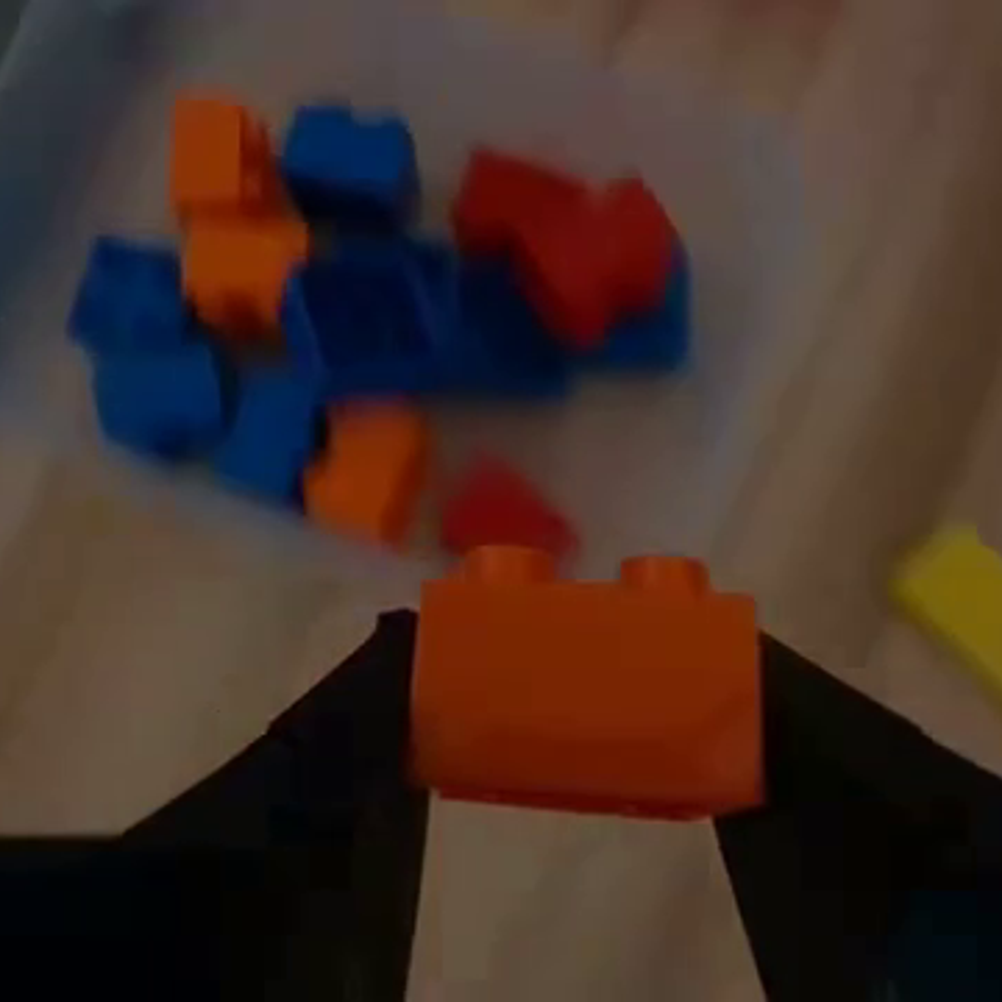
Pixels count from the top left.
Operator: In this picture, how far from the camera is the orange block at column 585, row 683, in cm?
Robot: 8.1
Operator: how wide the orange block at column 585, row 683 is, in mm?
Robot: 21
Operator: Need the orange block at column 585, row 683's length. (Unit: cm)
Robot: 3.1
